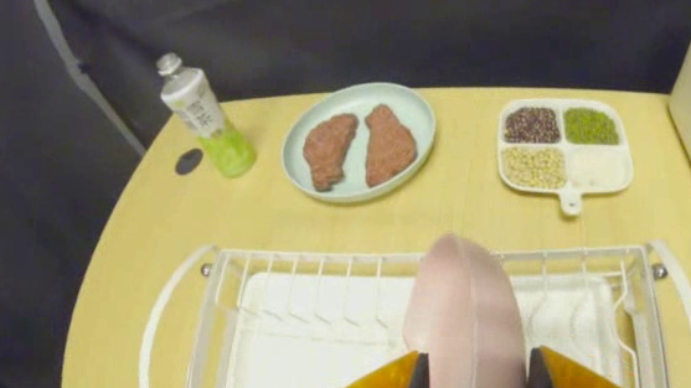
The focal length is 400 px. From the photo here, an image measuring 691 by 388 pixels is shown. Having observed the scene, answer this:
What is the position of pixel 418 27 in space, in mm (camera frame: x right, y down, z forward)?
(92, -285, 546)

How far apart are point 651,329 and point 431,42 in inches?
20.77

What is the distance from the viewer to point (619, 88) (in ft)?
1.682

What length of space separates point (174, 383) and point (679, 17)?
0.876m

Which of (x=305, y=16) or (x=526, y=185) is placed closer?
(x=526, y=185)

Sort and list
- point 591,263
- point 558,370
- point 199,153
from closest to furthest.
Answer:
1. point 558,370
2. point 591,263
3. point 199,153

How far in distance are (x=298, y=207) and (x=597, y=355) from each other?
1.259 feet

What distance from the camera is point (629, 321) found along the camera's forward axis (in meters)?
0.275

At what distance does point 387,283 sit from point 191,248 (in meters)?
0.296

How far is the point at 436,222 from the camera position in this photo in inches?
16.66

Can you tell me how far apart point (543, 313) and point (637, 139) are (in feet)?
0.999

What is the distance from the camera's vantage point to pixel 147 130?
0.873 meters

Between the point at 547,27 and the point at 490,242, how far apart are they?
375 mm

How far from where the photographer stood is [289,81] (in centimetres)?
69.7

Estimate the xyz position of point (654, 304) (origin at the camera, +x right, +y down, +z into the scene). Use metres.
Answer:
(0.219, 0.097, 0.218)

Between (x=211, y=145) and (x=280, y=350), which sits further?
(x=211, y=145)

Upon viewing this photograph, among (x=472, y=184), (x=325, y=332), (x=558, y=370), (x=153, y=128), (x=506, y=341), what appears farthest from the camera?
(x=153, y=128)

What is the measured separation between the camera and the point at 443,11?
20.15 inches

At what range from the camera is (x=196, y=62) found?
0.703 m

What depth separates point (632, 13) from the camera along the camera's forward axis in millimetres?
403

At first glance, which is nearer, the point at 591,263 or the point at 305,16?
the point at 591,263

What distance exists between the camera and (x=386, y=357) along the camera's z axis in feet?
1.112

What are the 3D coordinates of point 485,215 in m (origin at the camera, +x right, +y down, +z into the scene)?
(0.149, 0.026, 0.410)
